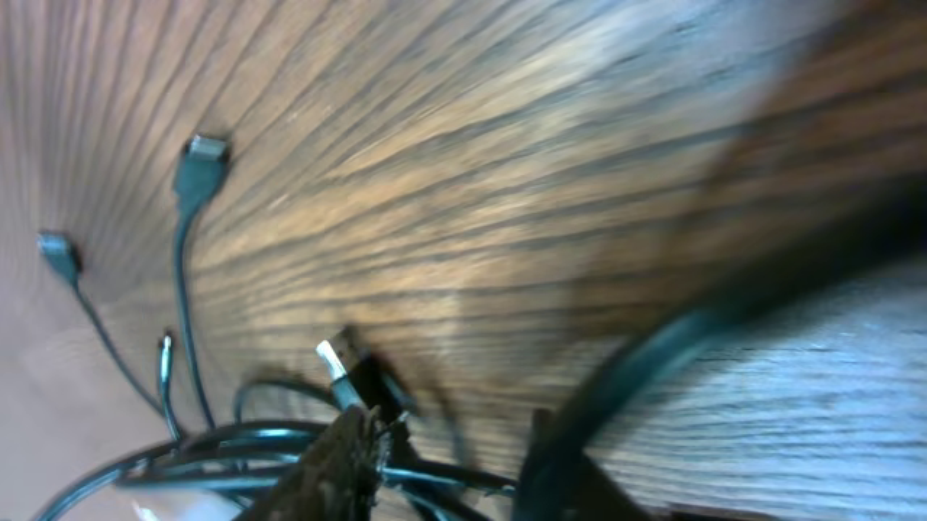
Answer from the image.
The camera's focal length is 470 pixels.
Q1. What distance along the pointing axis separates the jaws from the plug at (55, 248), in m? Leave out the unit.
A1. 0.175

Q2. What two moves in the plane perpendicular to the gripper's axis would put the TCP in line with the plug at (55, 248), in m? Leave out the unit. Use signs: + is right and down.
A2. -0.236, 0.036

